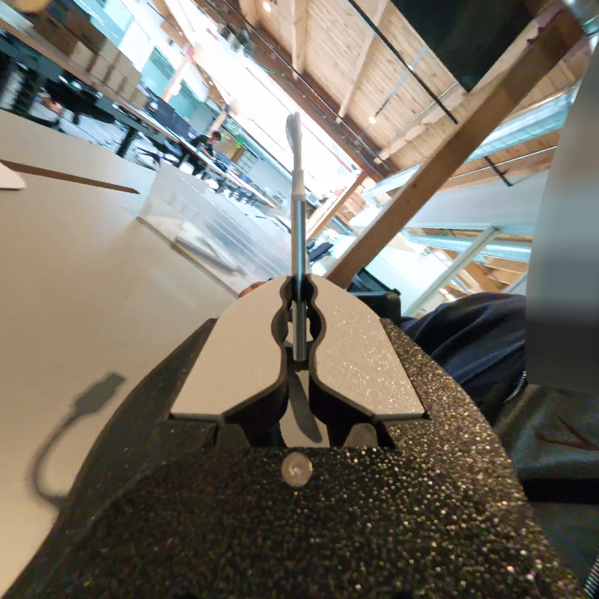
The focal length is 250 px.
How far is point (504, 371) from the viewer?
1.058 feet

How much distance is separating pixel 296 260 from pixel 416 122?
5092mm

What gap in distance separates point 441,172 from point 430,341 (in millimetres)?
1733

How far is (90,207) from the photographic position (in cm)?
35.3

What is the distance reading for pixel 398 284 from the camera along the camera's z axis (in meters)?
3.92

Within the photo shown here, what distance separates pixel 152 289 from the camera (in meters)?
0.30

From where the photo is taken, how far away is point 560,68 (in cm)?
221.9

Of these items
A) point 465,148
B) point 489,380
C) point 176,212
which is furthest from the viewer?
point 465,148

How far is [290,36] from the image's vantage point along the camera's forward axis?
15.563 feet

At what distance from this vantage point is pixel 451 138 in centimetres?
164.6

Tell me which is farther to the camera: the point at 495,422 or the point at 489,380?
the point at 489,380

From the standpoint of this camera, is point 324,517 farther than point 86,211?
No

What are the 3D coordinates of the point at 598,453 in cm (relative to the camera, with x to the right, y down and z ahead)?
(26.0, 13.4, 21.9)

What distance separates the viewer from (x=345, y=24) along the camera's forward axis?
357.7 cm

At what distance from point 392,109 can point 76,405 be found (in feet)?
18.54

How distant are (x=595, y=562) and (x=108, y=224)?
584mm

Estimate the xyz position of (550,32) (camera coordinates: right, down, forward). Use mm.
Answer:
(1480, -1574, 1484)

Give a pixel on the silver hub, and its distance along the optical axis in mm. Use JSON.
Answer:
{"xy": [298, 246], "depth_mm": 123}
